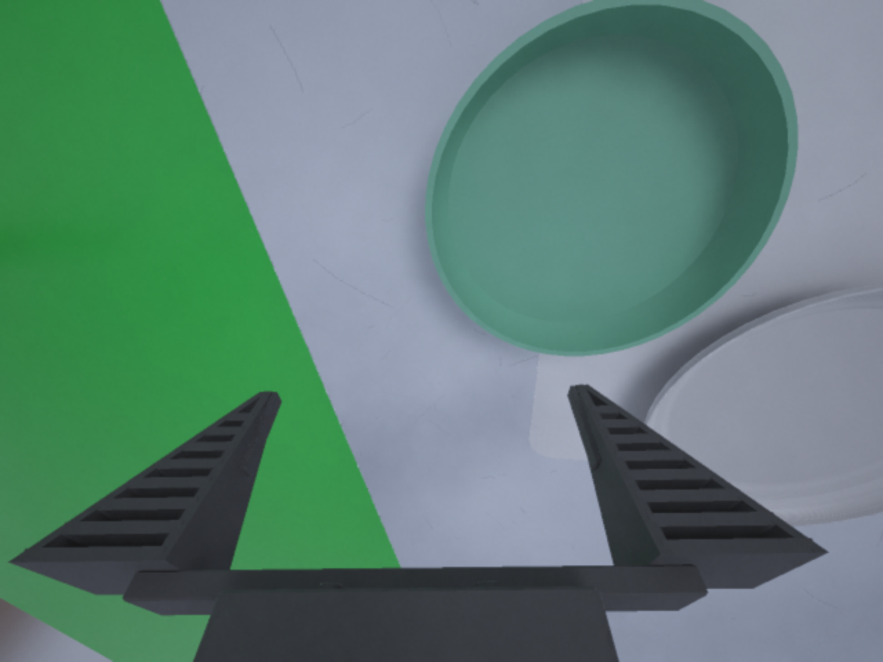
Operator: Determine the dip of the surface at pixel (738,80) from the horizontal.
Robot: approximately 73 degrees
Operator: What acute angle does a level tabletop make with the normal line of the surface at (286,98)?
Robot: approximately 90 degrees
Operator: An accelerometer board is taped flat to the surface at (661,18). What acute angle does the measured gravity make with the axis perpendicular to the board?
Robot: approximately 78 degrees
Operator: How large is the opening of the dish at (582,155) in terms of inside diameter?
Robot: approximately 11.6 centimeters
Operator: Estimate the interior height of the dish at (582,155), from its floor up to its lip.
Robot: approximately 1.8 centimeters
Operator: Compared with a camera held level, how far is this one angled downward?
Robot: approximately 56 degrees
